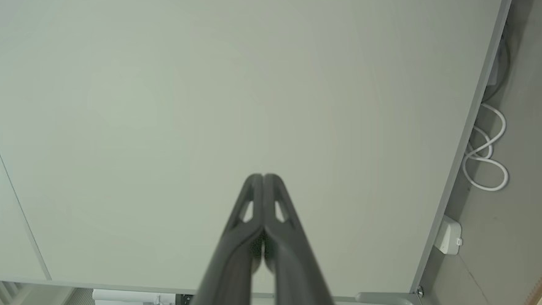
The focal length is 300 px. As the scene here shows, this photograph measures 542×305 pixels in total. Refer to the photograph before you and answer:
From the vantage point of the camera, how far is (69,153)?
73.9 centimetres

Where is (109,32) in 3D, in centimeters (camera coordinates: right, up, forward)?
(-33.5, 24.8, 62.1)

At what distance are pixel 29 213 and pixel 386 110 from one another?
1.000 meters

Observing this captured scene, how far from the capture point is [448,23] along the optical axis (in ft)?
1.998

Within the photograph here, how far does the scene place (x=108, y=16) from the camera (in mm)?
608

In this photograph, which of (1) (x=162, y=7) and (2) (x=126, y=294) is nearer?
(1) (x=162, y=7)

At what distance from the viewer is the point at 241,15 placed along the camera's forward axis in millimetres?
609

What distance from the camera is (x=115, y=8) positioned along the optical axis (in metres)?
0.602

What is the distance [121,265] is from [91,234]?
139mm

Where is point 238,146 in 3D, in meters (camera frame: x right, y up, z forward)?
(-0.080, 0.014, 0.731)

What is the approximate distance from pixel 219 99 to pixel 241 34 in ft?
0.485

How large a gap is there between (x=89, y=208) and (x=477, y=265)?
1040 mm

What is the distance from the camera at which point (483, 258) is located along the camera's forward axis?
0.721 m

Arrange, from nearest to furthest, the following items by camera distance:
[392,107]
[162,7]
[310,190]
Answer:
1. [162,7]
2. [392,107]
3. [310,190]

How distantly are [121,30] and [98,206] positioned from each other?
475mm

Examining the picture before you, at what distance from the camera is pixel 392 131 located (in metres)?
0.708

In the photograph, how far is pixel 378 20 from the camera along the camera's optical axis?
0.610m

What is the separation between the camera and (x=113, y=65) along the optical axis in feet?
2.130

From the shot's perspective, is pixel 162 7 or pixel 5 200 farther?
pixel 5 200

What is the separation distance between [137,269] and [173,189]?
0.343 m

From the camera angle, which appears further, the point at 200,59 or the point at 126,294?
the point at 126,294

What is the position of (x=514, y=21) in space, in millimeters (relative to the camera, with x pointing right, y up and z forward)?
(531, 287, 655)

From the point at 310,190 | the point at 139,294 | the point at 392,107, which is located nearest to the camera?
the point at 392,107
